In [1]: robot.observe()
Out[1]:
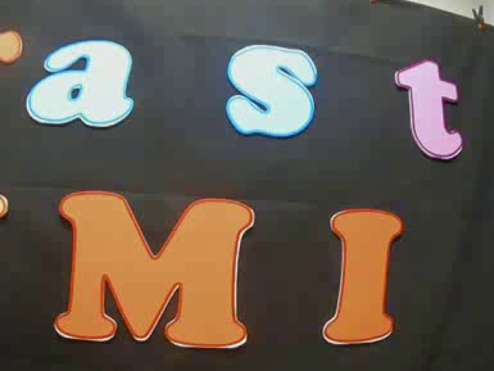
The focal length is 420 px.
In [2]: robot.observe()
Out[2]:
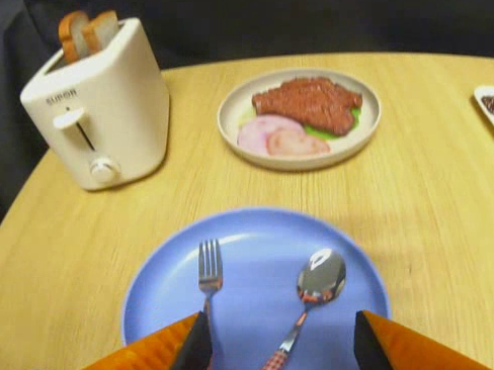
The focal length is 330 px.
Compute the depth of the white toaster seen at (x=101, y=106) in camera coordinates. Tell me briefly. Approximately 30.1 centimetres.
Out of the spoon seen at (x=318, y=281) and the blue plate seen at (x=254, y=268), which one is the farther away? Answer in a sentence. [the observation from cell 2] The blue plate is farther.
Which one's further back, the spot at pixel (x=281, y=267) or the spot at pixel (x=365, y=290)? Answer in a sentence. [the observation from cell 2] The spot at pixel (x=281, y=267) is farther.
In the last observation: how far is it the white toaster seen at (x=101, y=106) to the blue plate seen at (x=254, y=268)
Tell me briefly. About 23.0 centimetres, straight-line.
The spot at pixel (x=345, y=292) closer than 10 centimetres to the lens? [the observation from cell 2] No
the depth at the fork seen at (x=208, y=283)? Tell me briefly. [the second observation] Approximately 26.2 centimetres.
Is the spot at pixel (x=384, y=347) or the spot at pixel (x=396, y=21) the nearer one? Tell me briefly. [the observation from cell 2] Looks like the spot at pixel (x=384, y=347).
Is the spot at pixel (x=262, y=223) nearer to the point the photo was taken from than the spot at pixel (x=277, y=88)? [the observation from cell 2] Yes
